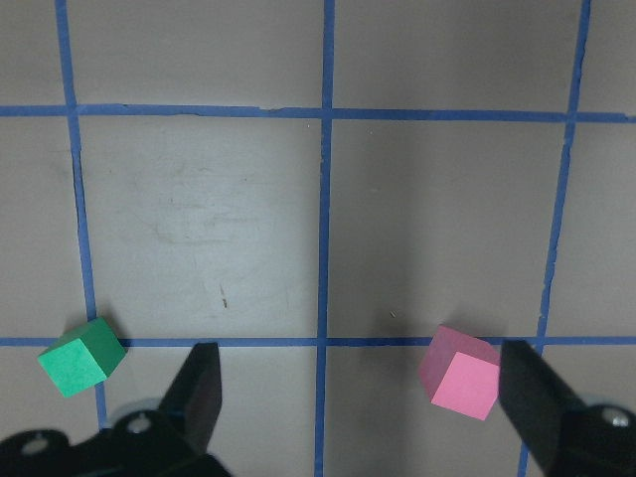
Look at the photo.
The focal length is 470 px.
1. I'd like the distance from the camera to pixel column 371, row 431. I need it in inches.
Roughly 20.6 inches.
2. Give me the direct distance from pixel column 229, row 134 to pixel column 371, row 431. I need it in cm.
Roughly 35.6 centimetres.
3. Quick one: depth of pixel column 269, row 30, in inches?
Roughly 16.6 inches.
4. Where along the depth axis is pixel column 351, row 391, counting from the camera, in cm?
Roughly 50.9 centimetres.
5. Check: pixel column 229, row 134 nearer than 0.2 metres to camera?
Nope.
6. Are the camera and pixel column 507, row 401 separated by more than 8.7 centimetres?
Yep.
